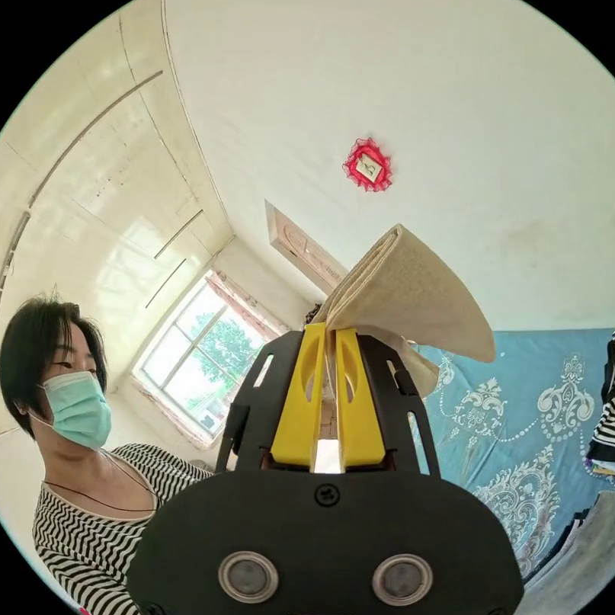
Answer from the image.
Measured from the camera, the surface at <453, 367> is 0.94 metres away.
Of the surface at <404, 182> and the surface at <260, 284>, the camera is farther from the surface at <260, 284>.
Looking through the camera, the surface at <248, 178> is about 1.56 metres away.
